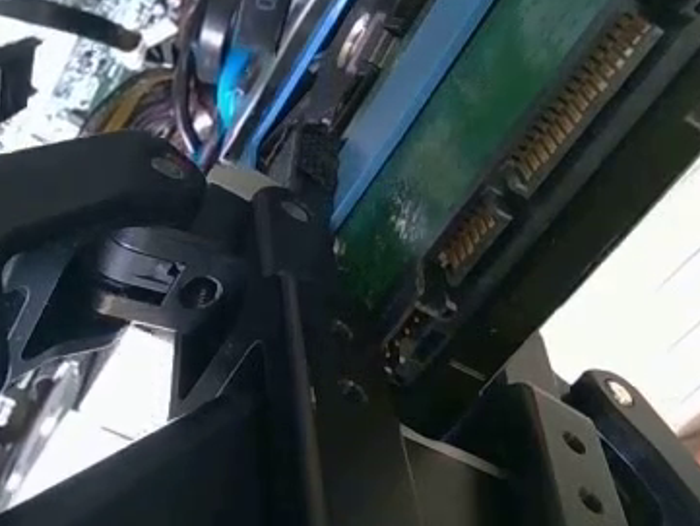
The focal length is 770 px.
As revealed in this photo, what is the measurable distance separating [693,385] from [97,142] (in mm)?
464

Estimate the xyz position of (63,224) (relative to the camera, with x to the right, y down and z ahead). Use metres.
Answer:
(-0.032, -0.004, 0.085)

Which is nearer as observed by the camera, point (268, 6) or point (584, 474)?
point (584, 474)

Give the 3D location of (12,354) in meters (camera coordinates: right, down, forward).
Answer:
(-0.040, 0.011, 0.090)

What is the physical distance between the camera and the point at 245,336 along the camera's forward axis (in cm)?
9.6

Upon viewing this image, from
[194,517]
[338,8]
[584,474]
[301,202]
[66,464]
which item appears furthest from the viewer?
[66,464]

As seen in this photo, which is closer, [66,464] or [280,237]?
[280,237]

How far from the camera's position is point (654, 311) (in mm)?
445

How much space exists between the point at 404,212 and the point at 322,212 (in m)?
0.01

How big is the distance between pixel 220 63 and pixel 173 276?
14.8 cm

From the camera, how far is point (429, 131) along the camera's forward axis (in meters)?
0.12

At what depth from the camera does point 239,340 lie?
3.86 inches

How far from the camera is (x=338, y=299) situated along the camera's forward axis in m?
0.10

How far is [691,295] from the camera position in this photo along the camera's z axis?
44.0 centimetres

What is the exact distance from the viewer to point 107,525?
0.06 metres

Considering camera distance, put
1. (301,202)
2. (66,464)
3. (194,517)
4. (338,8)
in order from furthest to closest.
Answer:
1. (66,464)
2. (338,8)
3. (301,202)
4. (194,517)

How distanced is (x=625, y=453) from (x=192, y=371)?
6.2cm

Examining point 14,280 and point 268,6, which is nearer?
point 14,280

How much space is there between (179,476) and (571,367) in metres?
0.43

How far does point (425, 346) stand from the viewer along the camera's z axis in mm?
107

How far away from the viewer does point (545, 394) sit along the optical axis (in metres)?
0.10

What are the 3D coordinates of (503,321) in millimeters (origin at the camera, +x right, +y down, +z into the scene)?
(20, 8, 103)
